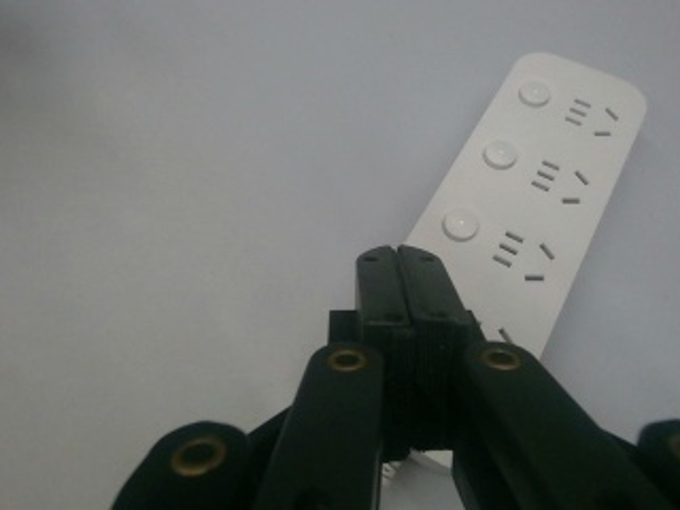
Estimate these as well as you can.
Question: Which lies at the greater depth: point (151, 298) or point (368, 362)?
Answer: Point (151, 298).

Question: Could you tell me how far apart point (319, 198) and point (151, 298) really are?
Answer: Around 9.7 cm.

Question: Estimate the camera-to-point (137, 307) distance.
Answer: Around 22.2 cm.

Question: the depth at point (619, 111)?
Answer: Around 22.2 cm.

